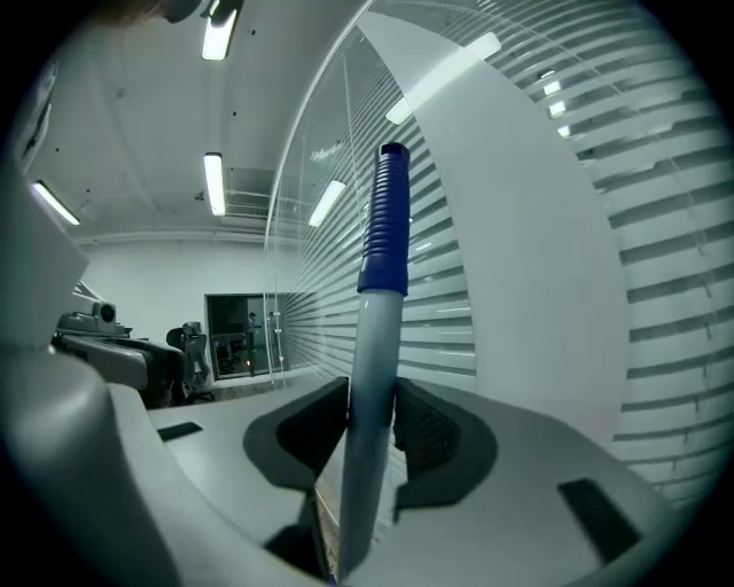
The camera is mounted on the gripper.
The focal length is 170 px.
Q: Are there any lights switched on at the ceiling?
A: Yes, several ceiling lights are on.
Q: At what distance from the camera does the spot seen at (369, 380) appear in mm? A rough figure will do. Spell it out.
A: ninety-one millimetres
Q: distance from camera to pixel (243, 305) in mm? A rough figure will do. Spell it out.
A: three thousand two hundred forty millimetres
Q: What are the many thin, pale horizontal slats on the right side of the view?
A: They are window blinds.
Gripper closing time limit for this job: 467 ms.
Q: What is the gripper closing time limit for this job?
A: 467 ms
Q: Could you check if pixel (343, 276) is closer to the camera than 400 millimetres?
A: yep
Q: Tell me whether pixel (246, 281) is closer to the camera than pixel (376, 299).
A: nope
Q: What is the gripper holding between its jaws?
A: A pen or marker
